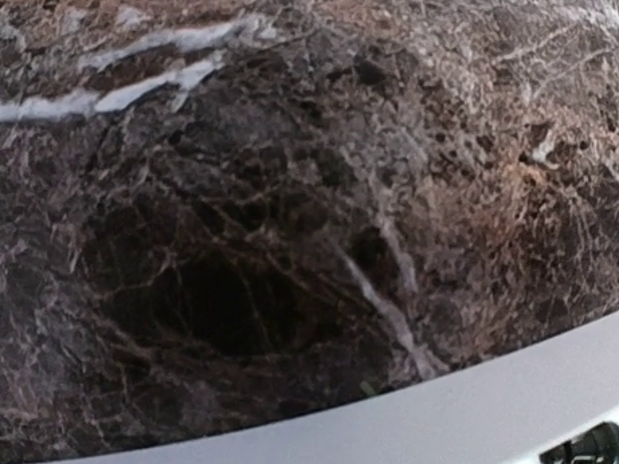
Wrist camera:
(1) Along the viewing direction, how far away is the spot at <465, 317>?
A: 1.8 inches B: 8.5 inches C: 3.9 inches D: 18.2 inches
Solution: C
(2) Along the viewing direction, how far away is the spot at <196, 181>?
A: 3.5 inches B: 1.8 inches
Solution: A
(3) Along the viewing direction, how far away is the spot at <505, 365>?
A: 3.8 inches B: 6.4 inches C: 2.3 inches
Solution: A
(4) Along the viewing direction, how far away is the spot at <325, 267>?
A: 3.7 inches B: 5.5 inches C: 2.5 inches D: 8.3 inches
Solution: A
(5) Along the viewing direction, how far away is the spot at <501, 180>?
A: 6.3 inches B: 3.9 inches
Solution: B
